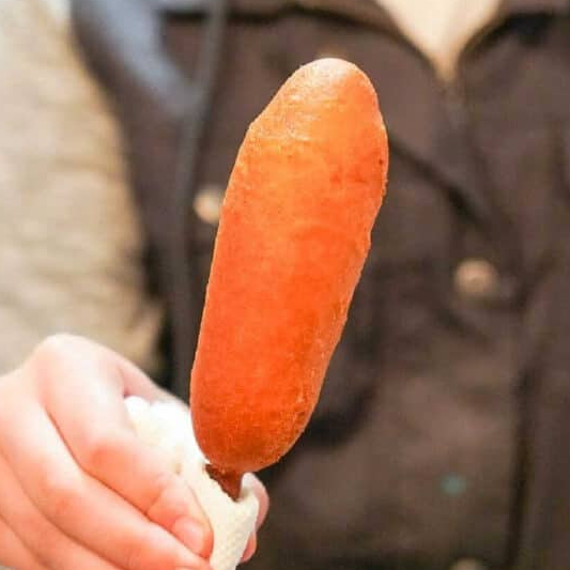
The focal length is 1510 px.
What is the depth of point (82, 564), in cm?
52.0
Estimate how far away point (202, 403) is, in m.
0.46
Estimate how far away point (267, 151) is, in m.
0.44
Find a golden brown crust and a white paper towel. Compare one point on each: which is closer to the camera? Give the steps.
Golden brown crust: at (287, 262), depth ≈ 43.6 cm
White paper towel: at (206, 491), depth ≈ 48.5 cm
Comparison: 43.6 < 48.5
Answer: golden brown crust
